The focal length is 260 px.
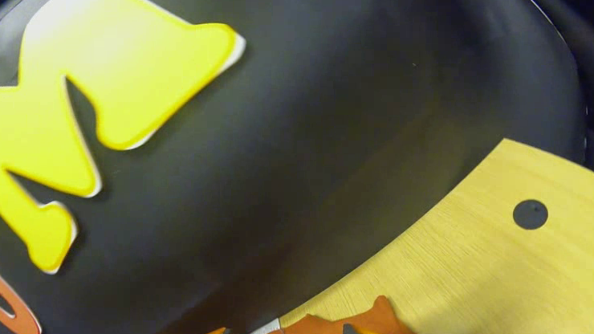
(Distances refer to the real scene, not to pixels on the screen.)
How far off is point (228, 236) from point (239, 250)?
33 mm

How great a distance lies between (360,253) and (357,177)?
0.537 ft

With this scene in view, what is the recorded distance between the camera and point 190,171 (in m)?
0.236

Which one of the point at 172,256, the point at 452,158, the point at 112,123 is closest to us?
the point at 112,123

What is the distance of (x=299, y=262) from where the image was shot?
351 millimetres

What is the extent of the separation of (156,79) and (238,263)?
26.8cm

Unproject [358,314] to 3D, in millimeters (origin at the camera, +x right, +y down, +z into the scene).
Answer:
(92, 232, 303)

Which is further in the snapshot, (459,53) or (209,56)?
(459,53)

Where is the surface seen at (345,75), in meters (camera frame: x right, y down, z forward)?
(0.050, -0.110, 0.253)

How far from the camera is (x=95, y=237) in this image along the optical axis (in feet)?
0.697

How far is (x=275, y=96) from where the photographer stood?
0.237 metres

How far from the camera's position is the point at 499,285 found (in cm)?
21.8

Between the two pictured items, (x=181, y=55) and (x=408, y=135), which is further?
(x=408, y=135)

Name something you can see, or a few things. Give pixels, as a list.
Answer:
- table (533, 291)

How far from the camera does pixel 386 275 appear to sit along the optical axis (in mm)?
353

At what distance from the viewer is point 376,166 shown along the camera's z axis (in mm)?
321

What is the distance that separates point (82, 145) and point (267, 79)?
0.187 m

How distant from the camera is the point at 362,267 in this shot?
1.302 feet
